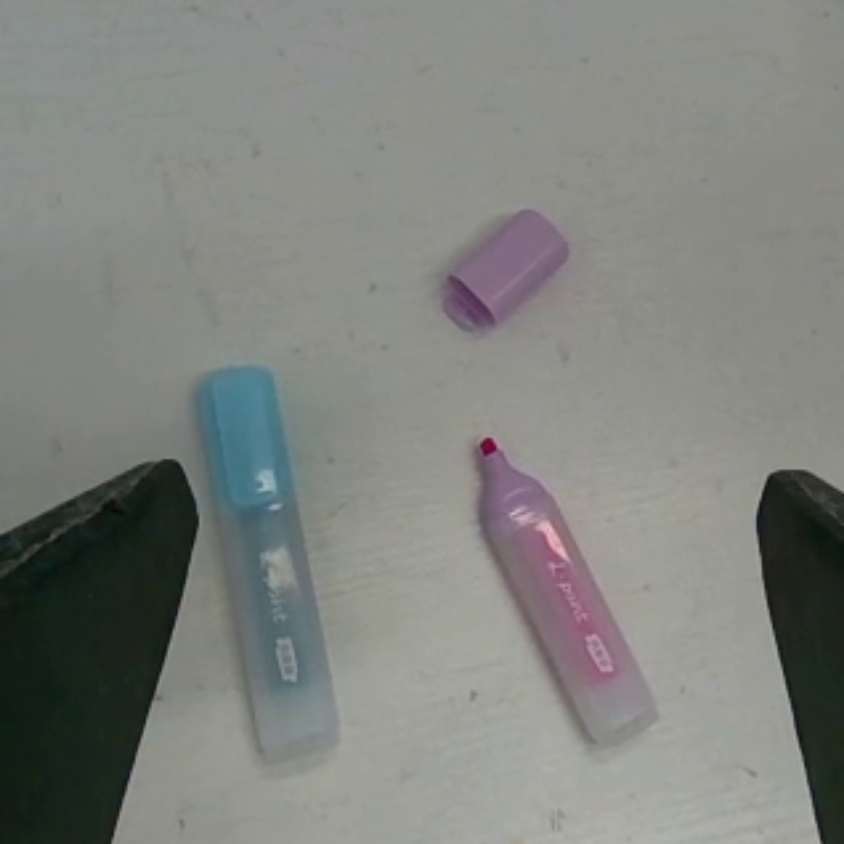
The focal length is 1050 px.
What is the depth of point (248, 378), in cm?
32.4
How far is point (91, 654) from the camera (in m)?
0.12
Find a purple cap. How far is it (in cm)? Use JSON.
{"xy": [524, 250], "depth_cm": 35.4}
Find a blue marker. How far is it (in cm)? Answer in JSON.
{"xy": [282, 648], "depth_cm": 30.9}
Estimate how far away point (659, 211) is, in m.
0.39
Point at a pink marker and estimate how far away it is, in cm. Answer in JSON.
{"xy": [556, 587], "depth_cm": 32.8}
